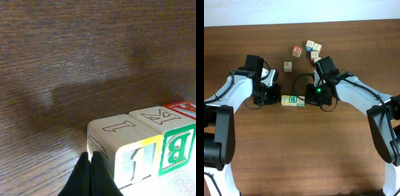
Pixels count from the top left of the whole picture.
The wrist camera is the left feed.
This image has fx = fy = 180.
1. What's the 3D distance the spot at x=149, y=58 to the yellow-faced block at x=136, y=158 in inches? Reply in plain English.
The distance of the spot at x=149, y=58 from the yellow-faced block at x=136, y=158 is about 2.5 inches.
2. Give me the depth of the yellow-faced block at x=136, y=158. Answer in inches. Reply in plain English.
Along the camera's viewing axis, the yellow-faced block at x=136, y=158 is 3.5 inches out.
3. Estimate depth: the spot at x=158, y=17. Answer in inches. Reply in plain English.
The depth of the spot at x=158, y=17 is 4.3 inches.
4. When you look at this picture and think about how far things are from the camera, which would you say is nearer, the spot at x=120, y=51 or the spot at x=179, y=70? Reply in plain English.
Checking the spot at x=120, y=51 against the spot at x=179, y=70, the one with less depth is the spot at x=120, y=51.
5. Could you estimate how far the spot at x=103, y=32 is from the camera in inches? Reply in plain English.
The spot at x=103, y=32 is at a depth of 3.7 inches.
6. How far is the spot at x=9, y=128 from me, looking through this camera in inches? Reply in plain English.
In camera coordinates, the spot at x=9, y=128 has a depth of 3.3 inches.
7. farther from camera: the spot at x=149, y=58 or the spot at x=79, y=173? Reply in plain English.
Of the spot at x=149, y=58 and the spot at x=79, y=173, the camera is farther from the spot at x=149, y=58.
